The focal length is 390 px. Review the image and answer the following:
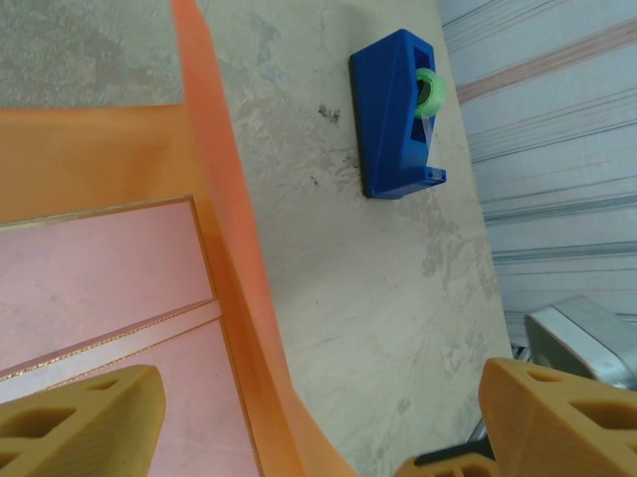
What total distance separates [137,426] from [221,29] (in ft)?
0.954

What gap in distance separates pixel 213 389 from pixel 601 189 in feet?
2.089

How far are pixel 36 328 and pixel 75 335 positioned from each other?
0.51 inches

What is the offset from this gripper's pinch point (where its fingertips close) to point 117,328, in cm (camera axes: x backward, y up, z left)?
(-6.2, -0.3, 8.0)

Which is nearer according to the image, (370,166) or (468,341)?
(370,166)

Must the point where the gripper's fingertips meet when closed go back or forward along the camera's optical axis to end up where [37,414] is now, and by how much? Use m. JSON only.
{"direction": "back", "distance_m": 0.022}

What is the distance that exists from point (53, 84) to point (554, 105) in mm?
645

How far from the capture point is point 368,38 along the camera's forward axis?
43.5 centimetres

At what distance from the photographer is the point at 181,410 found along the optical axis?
0.171 m

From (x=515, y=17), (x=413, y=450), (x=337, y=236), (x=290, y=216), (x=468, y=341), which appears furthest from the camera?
(x=515, y=17)

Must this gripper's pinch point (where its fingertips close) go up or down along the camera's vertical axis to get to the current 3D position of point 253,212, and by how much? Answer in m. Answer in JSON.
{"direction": "up", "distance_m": 0.052}

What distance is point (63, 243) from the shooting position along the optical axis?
0.474ft

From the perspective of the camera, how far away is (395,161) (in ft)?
1.222

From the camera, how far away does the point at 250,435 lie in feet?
0.635

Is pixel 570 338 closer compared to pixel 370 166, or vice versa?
pixel 570 338

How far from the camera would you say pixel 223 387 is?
0.186 metres

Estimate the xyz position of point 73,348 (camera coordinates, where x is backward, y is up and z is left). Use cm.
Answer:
(-14.4, -4.2, 9.0)

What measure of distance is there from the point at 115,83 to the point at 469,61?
1.960ft

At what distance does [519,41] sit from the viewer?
1.950 feet

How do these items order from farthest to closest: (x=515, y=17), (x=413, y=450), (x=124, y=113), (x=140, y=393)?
1. (x=515, y=17)
2. (x=413, y=450)
3. (x=124, y=113)
4. (x=140, y=393)

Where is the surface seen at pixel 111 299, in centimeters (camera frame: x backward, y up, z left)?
(-15.5, -2.6, 8.1)

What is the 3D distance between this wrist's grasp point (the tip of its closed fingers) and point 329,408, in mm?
264

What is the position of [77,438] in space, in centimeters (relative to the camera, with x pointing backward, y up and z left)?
(-6.3, -3.4, 3.9)

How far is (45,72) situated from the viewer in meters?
0.207

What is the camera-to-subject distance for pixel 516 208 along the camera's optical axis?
66.1cm
